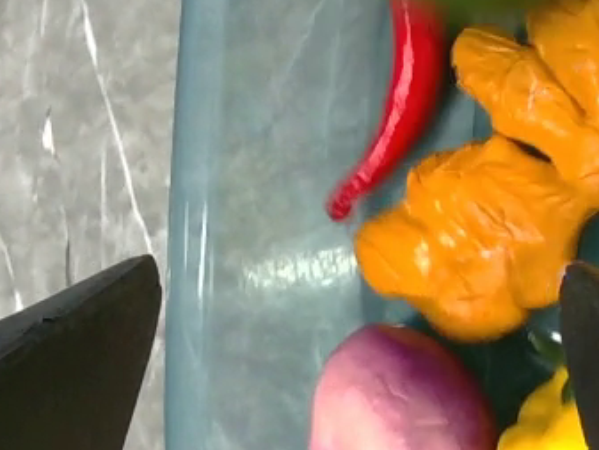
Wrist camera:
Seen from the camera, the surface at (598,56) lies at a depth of 8.0 in.
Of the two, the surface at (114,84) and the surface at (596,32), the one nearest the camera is the surface at (596,32).
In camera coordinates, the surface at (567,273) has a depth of 5.4 in.
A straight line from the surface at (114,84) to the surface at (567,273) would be 10.7 in long.
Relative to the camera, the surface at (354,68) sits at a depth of 11.3 in.
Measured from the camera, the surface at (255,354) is 12.5 in away.
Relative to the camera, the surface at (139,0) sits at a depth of 13.5 in.
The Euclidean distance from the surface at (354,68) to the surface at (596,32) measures 4.2 in.
